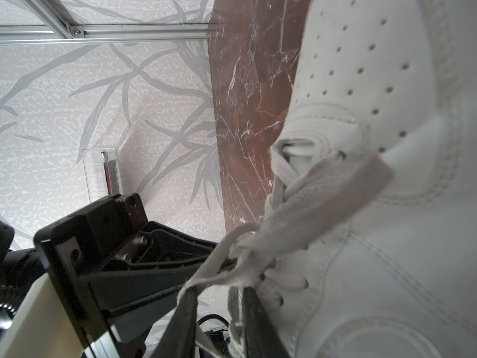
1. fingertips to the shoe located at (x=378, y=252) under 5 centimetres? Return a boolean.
false
